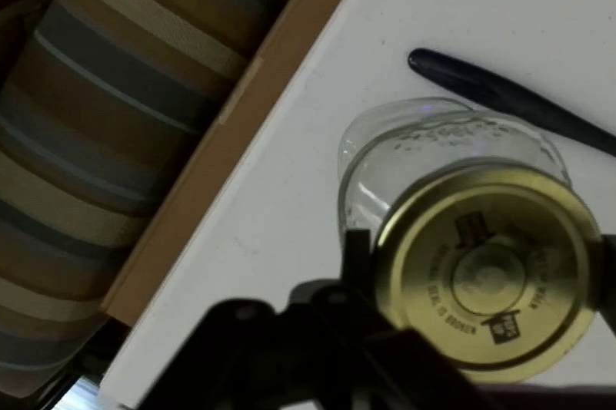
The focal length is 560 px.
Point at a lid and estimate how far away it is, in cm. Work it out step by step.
Pixel: (487, 239)
Edge pixels: (398, 198), (586, 330)
Apparent size = sqrt((586 - 398)^2 + (330 - 198)^2) = 230 px
Physical size: about 6.4 cm
Depth = focal length * physical size / apparent size = 560 * 6.4 / 230 = 15.6 cm
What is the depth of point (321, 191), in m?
0.33
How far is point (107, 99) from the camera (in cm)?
35.3
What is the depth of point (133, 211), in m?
0.39
